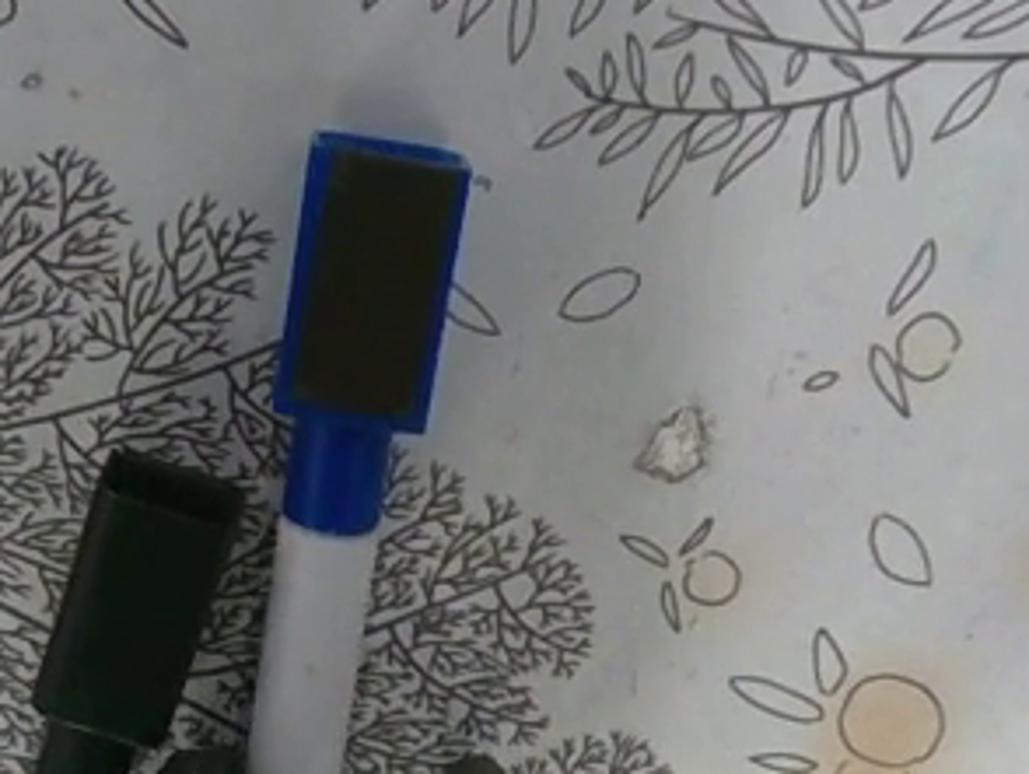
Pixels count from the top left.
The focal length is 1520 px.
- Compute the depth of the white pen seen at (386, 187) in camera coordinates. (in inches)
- ~4.7 in.
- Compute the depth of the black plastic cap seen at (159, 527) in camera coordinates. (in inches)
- ~5.2 in.
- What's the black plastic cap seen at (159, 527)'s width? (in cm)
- ~1.3 cm.
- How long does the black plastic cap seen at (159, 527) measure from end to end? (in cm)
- ~2.5 cm.
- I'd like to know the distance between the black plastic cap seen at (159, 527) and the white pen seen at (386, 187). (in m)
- ~0.035 m.
